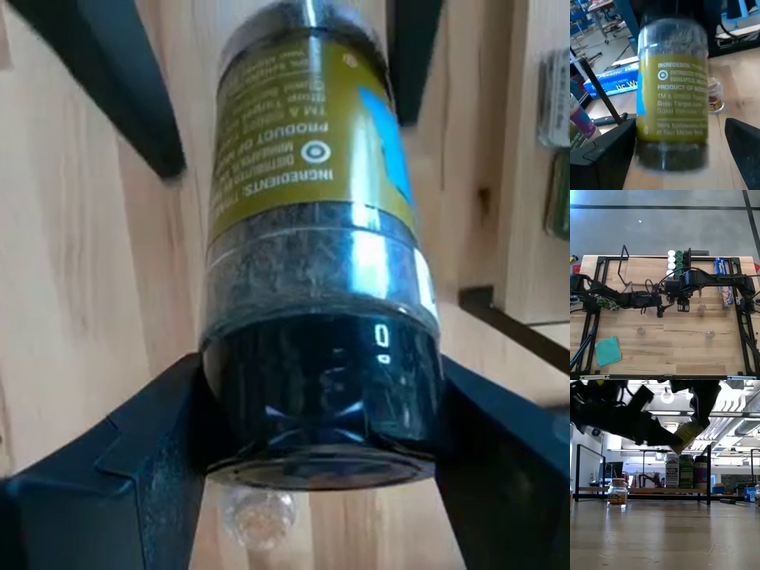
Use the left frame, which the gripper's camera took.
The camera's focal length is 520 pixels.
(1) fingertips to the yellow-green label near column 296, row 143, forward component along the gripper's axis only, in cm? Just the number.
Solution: 0.5
